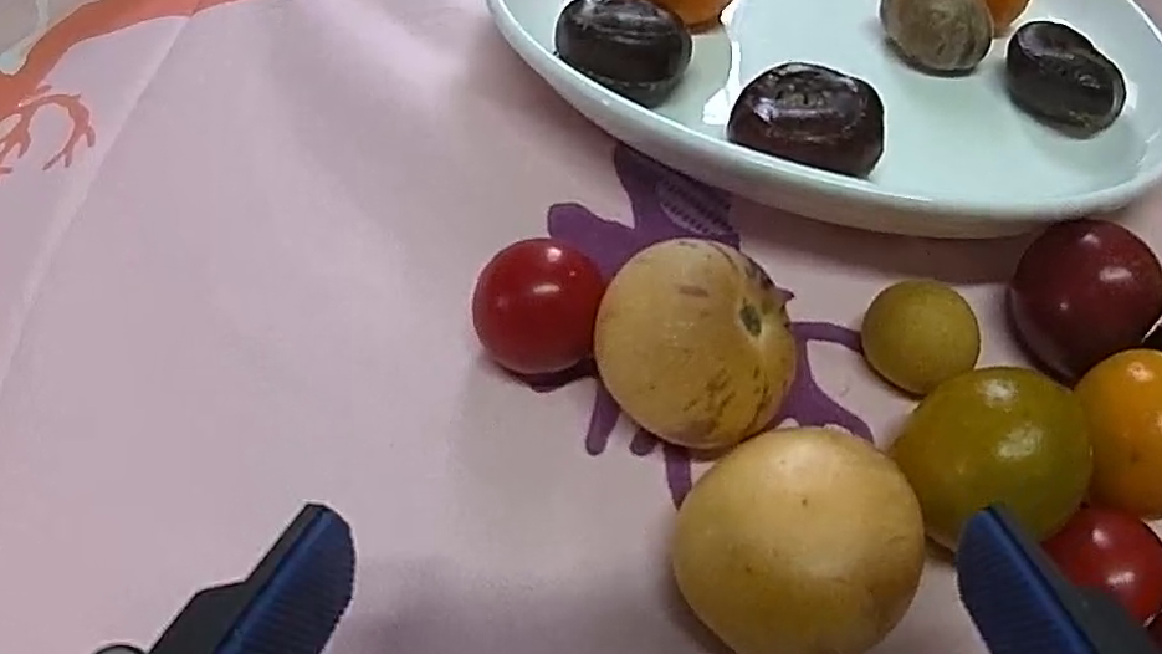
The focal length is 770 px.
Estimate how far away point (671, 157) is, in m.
0.184
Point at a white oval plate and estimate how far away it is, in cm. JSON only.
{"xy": [1136, 87], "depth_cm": 23.6}
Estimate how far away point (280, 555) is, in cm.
9.2
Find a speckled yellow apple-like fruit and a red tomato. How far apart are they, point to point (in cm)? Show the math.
Speckled yellow apple-like fruit: pixel (696, 343), depth ~ 13.8 cm
Red tomato: pixel (537, 303), depth ~ 15.5 cm
Offset in the image plane ~ 3.2 cm
Depth offset = 15.5 - 13.8 = 1.7 cm
Straight-line distance = sqrt(offset in the image plane**2 + depth offset**2) = sqrt(3.2**2 + 1.7**2) = 3.6 cm
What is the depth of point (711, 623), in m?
0.123
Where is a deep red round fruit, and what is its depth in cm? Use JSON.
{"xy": [1086, 296], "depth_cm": 15.9}
